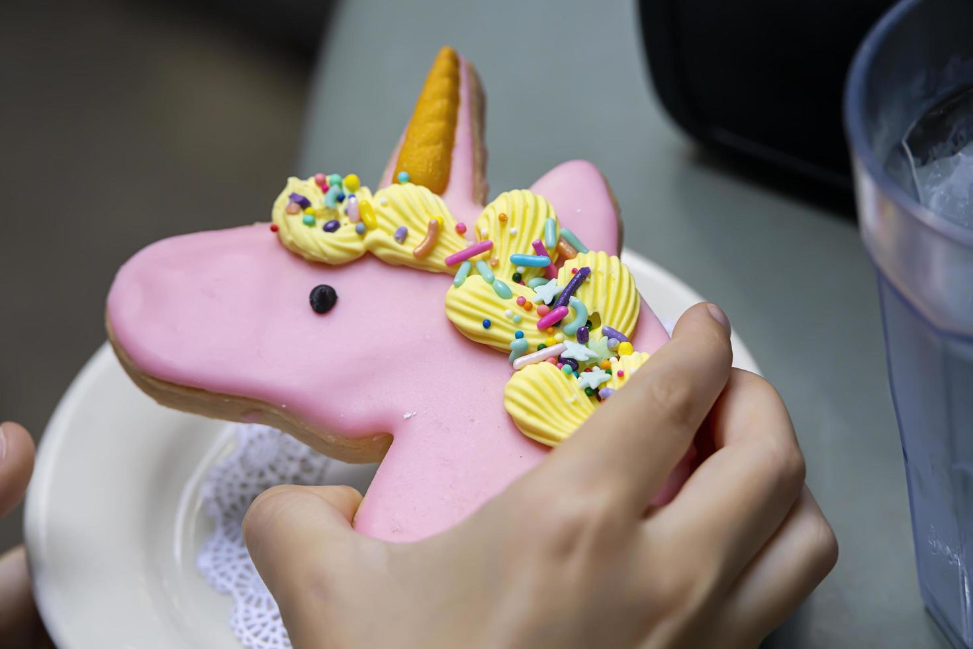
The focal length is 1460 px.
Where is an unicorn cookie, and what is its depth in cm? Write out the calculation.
Location: (402, 316)
Opposite edges: (110, 336), (643, 304)
Span in the image = √((643 − 110)² + (336 − 304)²) = 534 px
Physical span ≈ 10.1 cm
Depth = focal length × physical span ÷ span in the image = 1460 × 10.1 ÷ 534 = 27.6 cm
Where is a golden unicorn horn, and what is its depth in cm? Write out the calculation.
Location: (433, 126)
Opposite edges: (421, 183), (449, 47)
Span in the image = √((449 − 421)² + (183 − 47)²) = 139 px
Physical span ≈ 2.8 cm
Depth = focal length × physical span ÷ span in the image = 1460 × 2.8 ÷ 139 = 29.4 cm
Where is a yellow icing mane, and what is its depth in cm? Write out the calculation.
Location: (486, 285)
Opposite edges: (290, 180), (635, 370)
Span in the image = √((635 − 290)² + (370 − 180)²) = 394 px
Physical span ≈ 7.3 cm
Depth = focal length × physical span ÷ span in the image = 1460 × 7.3 ÷ 394 = 27.1 cm
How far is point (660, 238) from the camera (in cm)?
37.7
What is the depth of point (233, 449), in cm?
33.3
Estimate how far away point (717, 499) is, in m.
0.238
